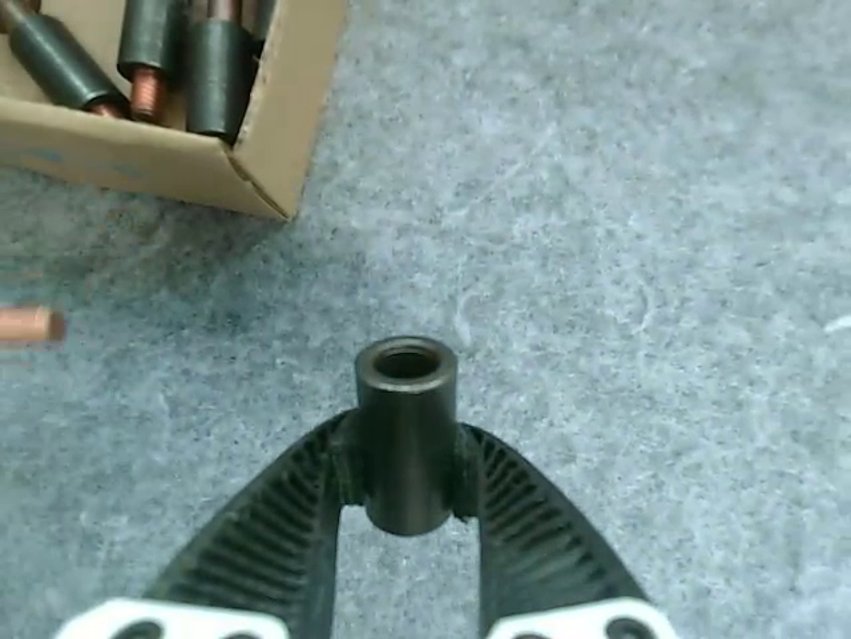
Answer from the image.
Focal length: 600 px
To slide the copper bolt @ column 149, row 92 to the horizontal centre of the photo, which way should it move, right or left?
Right
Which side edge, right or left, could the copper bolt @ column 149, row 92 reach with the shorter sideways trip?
Left
